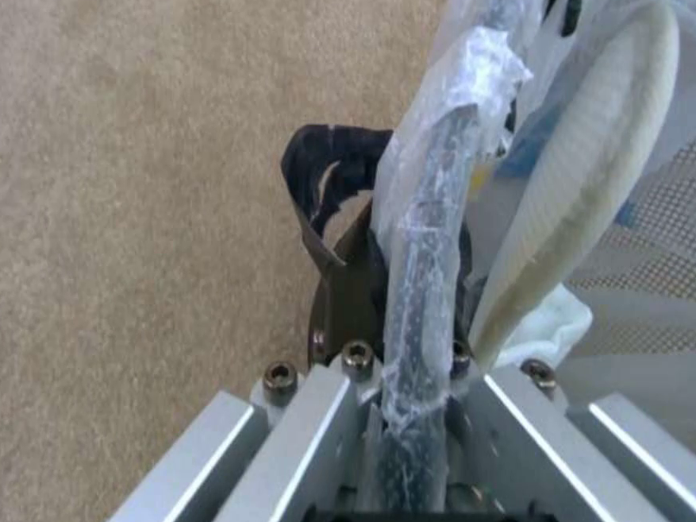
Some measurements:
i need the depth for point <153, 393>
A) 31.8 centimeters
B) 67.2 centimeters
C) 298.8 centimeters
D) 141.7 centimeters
A)
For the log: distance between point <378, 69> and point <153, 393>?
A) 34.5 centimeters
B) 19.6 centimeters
A)
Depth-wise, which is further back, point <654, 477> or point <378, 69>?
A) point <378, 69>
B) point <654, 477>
A)
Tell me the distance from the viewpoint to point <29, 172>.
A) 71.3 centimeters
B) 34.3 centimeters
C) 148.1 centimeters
B)
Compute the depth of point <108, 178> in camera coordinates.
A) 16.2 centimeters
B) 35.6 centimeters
B)
